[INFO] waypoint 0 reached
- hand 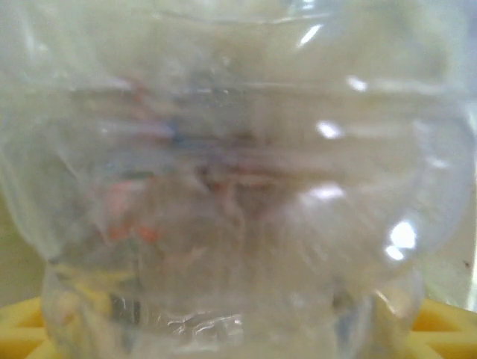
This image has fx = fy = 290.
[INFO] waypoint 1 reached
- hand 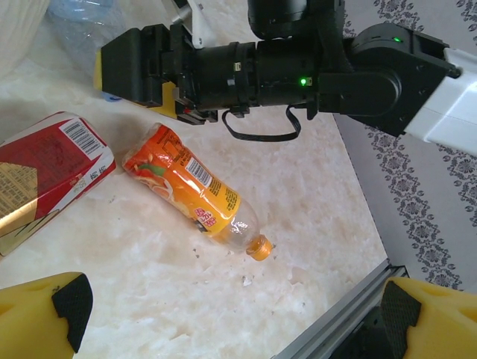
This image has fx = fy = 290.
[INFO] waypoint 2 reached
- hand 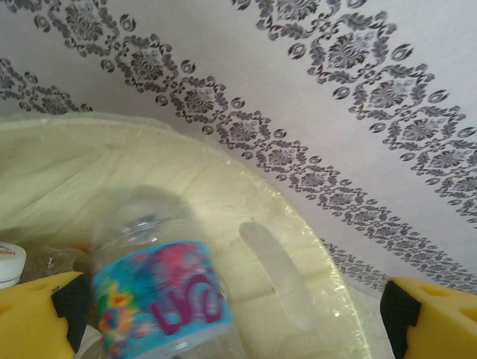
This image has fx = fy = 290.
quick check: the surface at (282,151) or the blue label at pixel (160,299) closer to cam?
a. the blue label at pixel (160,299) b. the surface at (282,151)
a. the blue label at pixel (160,299)

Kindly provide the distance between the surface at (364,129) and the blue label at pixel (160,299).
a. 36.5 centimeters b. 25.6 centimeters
b. 25.6 centimeters

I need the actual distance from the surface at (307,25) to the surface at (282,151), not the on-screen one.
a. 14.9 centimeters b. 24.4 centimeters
a. 14.9 centimeters

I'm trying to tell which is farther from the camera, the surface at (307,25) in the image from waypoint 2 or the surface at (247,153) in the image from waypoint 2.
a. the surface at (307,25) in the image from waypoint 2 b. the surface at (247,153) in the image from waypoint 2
b. the surface at (247,153) in the image from waypoint 2

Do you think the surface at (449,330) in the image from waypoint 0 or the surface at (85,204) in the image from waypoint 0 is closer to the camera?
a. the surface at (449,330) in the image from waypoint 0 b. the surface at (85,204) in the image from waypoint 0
a. the surface at (449,330) in the image from waypoint 0

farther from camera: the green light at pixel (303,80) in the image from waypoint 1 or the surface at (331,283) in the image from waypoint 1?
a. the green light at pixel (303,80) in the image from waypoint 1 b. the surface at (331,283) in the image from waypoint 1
b. the surface at (331,283) in the image from waypoint 1

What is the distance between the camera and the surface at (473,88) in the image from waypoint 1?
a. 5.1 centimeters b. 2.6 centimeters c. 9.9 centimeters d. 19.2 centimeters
d. 19.2 centimeters

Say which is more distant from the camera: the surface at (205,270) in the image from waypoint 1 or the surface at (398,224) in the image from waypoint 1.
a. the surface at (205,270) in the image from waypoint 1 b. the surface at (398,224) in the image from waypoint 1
b. the surface at (398,224) in the image from waypoint 1

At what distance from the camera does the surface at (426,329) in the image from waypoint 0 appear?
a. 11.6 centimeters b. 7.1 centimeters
b. 7.1 centimeters

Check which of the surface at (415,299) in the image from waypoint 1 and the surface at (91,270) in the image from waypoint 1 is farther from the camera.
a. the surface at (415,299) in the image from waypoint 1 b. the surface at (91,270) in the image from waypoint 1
b. the surface at (91,270) in the image from waypoint 1

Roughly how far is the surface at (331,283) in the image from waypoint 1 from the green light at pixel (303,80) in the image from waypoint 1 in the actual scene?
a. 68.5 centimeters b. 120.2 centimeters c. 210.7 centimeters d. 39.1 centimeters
d. 39.1 centimeters

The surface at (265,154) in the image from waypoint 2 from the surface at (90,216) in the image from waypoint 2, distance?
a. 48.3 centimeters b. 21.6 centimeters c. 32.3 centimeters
b. 21.6 centimeters

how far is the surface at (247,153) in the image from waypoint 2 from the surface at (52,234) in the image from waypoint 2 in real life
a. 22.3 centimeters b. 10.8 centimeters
a. 22.3 centimeters

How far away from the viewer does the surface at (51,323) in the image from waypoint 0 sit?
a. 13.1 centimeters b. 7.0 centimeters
b. 7.0 centimeters

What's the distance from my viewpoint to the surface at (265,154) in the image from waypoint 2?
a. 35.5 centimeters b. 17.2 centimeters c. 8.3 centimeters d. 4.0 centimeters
a. 35.5 centimeters

